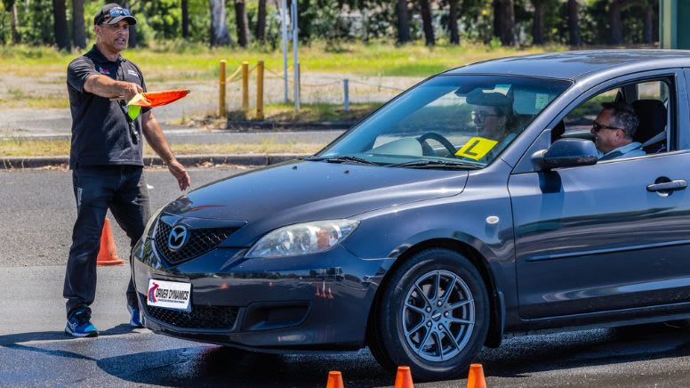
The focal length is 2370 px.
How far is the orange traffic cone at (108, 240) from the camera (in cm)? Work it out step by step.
Edges: (105, 218), (122, 264)
Physical size: about 38.4 cm
Apparent size = sqrt((122 - 105)^2 + (264 - 218)^2) = 49 px
Distance from the camera = focal length * physical size / apparent size = 2370 * 38.4 / 49 = 1857.3 cm
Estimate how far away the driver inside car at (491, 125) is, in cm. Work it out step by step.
Edges: (475, 90), (494, 157)
Physical size: about 36.7 cm
Apparent size = sqrt((494 - 475)^2 + (157 - 90)^2) = 70 px
Distance from the camera = focal length * physical size / apparent size = 2370 * 36.7 / 70 = 1242.6 cm
